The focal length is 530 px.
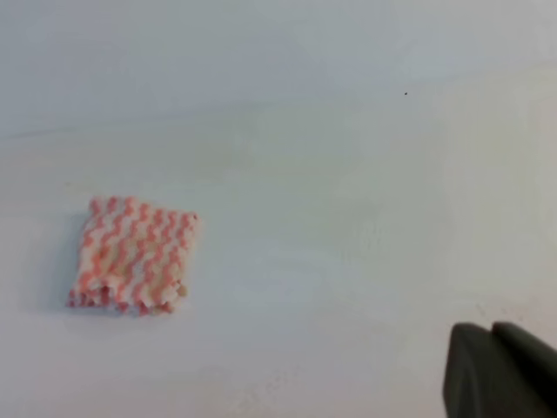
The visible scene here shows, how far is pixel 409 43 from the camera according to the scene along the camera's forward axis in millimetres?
566

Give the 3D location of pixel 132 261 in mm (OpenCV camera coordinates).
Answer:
(-95, 26, 370)

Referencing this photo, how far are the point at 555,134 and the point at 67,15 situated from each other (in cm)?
47.5

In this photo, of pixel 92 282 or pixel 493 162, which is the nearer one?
pixel 92 282

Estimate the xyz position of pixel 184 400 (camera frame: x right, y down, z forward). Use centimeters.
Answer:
(-4.8, 9.8, 29.8)

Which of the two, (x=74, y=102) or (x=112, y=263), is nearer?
(x=112, y=263)

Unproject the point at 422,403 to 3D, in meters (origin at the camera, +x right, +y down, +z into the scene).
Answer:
(0.085, 0.099, 0.294)

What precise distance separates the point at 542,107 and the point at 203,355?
44.6 cm

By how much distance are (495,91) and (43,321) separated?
50.3cm

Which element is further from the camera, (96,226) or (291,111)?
(291,111)

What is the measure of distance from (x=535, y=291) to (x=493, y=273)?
0.028 meters

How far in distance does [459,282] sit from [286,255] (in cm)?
12.1

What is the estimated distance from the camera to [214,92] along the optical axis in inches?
22.14

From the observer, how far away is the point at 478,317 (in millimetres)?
341

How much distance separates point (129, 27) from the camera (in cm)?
50.9

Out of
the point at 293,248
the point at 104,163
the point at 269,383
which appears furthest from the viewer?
the point at 104,163

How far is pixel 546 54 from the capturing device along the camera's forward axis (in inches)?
23.78

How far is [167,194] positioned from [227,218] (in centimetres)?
6.3

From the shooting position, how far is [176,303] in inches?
13.93

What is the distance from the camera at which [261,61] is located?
55.0 cm

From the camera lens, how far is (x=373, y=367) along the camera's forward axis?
0.312 m

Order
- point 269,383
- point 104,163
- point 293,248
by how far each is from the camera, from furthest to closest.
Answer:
point 104,163 > point 293,248 > point 269,383

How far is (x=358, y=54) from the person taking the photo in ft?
1.848
